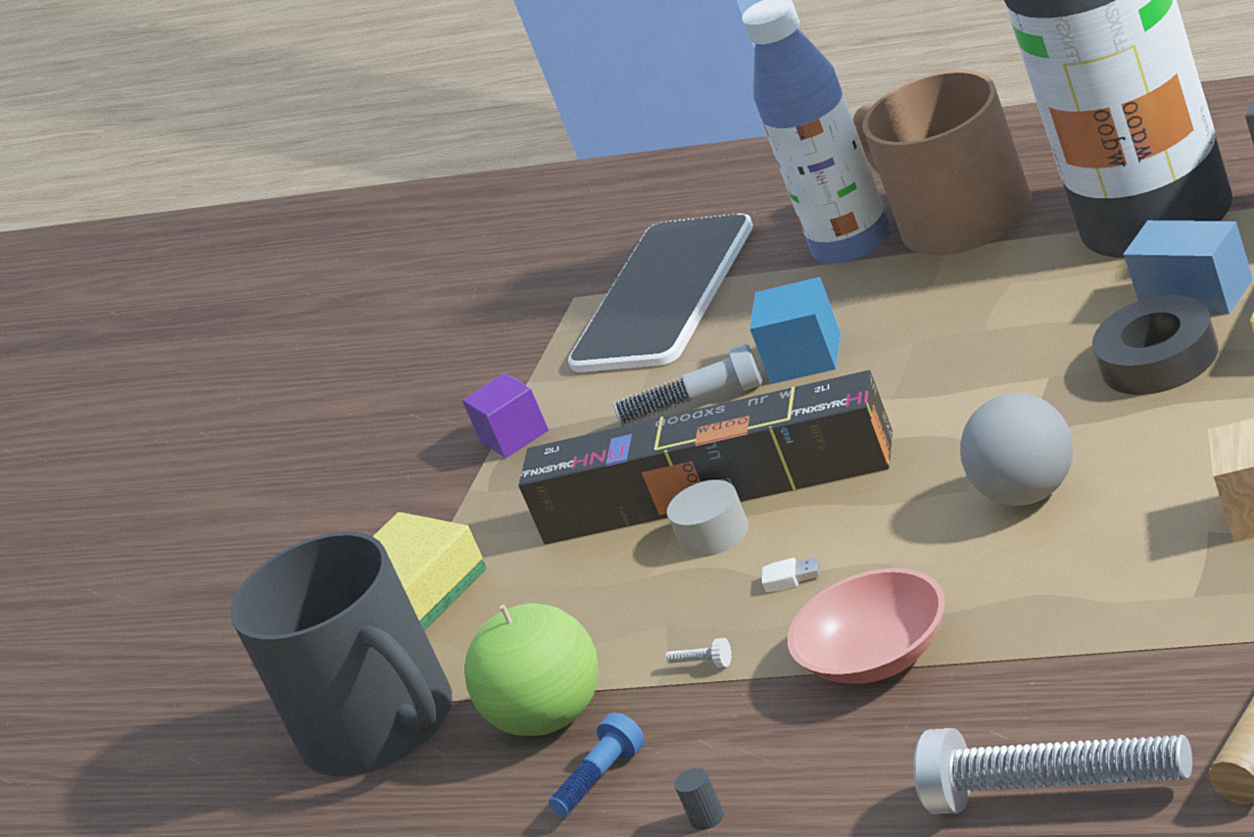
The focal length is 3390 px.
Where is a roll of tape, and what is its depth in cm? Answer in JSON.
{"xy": [1160, 361], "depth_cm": 174.9}
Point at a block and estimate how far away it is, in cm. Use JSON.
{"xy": [795, 330], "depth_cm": 187.7}
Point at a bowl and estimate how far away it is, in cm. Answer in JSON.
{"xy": [867, 625], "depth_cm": 167.2}
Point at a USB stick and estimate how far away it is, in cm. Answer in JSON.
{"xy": [789, 573], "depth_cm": 172.6}
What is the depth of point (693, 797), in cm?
158.1
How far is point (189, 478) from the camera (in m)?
2.042
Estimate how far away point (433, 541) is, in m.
1.825
